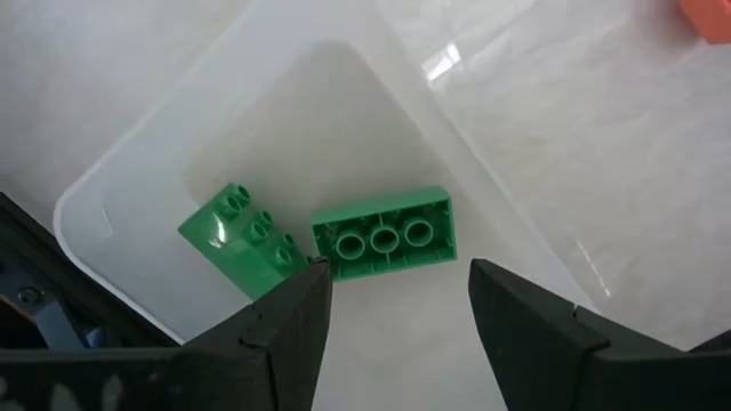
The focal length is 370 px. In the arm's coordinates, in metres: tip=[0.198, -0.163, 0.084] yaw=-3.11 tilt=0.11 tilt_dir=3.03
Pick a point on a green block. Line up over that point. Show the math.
Green block: pixel (379, 235)
Where the gripper would land: (376, 199)
Offset right in the image: about 0.001 m
Offset up in the image: about -0.018 m
Image right, in the arm's axes = (cos(yaw), sin(yaw)) = (cos(-3.11), sin(-3.11)) = (-1.000, -0.032)
Image up, in the arm's axes = (-sin(yaw), cos(yaw)) = (0.032, -1.000)
Move = offset right * image right + offset up * image up = 0.001 * (-1.000, -0.032) + (-0.018) * (0.032, -1.000) = (-0.002, 0.018) m
Target = tip + move = (0.198, -0.163) + (-0.002, 0.018) = (0.196, -0.145) m
Length of the move = sqrt((-0.002)^2 + 0.018^2) = 0.018 m
Lined up to begin with (within 0.02 m)? 0.018 < 0.02, so yes
